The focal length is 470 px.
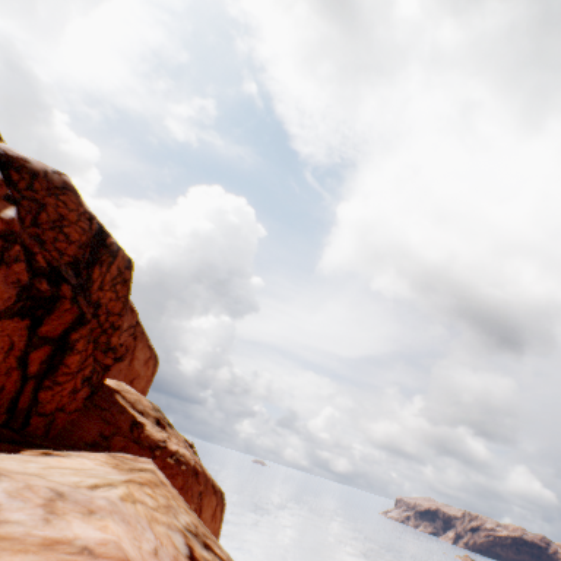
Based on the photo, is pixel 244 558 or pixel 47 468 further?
pixel 244 558

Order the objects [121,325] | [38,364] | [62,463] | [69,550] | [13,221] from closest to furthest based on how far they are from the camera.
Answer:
[69,550], [62,463], [13,221], [38,364], [121,325]

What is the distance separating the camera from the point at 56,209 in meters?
15.9

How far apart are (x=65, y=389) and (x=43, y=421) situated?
1144 mm

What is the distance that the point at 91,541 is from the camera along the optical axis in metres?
5.88

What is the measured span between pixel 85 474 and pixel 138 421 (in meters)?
12.4

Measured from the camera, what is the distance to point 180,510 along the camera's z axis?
889 centimetres

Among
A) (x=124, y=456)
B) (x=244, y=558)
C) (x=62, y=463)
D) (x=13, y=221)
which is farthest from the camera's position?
(x=244, y=558)

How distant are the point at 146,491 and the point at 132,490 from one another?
51 centimetres

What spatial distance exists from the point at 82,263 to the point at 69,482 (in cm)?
1004

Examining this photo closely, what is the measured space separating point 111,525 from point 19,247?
30.2ft

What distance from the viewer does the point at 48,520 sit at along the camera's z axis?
20.0 feet

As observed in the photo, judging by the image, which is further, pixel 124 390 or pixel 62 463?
pixel 124 390

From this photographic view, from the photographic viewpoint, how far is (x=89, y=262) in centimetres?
1782

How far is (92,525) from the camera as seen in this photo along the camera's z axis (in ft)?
20.4

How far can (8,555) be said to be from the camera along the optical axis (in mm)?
5275

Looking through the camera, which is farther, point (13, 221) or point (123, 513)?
point (13, 221)

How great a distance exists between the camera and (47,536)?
5762 millimetres

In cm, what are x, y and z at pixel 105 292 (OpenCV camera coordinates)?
(-644, 64, 1891)

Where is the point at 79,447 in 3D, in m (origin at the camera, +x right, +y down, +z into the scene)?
(-4.27, 3.73, 10.58)

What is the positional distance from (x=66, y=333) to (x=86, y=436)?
4.68m

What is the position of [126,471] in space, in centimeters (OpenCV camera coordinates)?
(-287, 372, 914)

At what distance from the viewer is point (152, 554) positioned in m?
6.61
